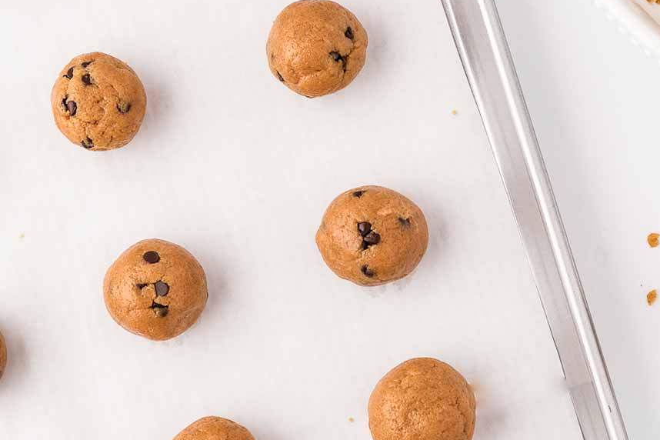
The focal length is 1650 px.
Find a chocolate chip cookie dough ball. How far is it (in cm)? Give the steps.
Position in the image: (372, 235)
Opposite edges: (317, 239), (428, 232)
Size in the image = √((428 - 317)² + (239 - 232)²) = 111 px
Real size ≈ 4.6 cm
Distance from the camera = focal length × real size / size in the image = 1650 × 4.6 / 111 = 68.4 cm
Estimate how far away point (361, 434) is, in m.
0.71
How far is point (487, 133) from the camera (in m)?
0.71
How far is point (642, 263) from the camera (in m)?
0.72
